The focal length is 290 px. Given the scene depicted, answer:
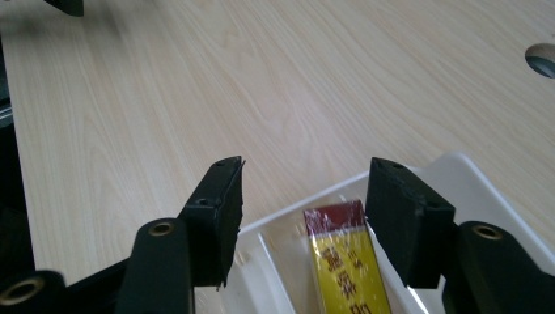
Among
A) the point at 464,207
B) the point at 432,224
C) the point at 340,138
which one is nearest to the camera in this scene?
the point at 432,224

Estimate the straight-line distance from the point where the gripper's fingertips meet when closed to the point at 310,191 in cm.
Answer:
13.6

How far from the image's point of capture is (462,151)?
0.827 ft

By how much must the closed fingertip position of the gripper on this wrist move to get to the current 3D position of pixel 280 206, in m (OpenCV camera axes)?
(-0.006, 0.035, 0.129)

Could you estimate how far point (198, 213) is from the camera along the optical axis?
0.069 meters

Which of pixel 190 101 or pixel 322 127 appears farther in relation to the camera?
pixel 190 101

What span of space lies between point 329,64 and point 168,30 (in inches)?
7.95

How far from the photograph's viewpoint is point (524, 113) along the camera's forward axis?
0.870ft

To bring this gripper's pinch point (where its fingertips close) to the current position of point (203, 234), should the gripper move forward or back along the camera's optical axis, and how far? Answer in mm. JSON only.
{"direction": "back", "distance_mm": 42}

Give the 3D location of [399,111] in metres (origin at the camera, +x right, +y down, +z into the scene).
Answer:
(0.118, -0.043, 0.274)

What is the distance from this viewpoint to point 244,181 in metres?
0.254

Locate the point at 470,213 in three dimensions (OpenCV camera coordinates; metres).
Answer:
(0.113, 0.033, 0.165)

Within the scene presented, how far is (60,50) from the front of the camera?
0.344 metres

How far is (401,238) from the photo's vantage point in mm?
78

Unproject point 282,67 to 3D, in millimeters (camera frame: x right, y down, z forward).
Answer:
(5, -97, 308)

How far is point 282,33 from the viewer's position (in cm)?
33.1

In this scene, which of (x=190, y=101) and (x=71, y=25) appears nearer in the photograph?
(x=190, y=101)

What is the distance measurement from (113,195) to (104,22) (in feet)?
0.802

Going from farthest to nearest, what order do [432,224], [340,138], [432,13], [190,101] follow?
[432,13]
[190,101]
[340,138]
[432,224]

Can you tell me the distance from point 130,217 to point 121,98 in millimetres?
136

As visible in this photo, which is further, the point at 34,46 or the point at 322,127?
the point at 34,46

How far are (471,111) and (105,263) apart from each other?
352 millimetres

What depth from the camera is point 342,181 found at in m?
0.247

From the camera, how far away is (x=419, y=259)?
7.3 centimetres

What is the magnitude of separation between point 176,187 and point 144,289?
0.217 m

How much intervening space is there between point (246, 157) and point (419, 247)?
204mm

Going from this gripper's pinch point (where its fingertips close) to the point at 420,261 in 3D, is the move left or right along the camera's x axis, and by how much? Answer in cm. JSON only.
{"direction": "right", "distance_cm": 2.8}
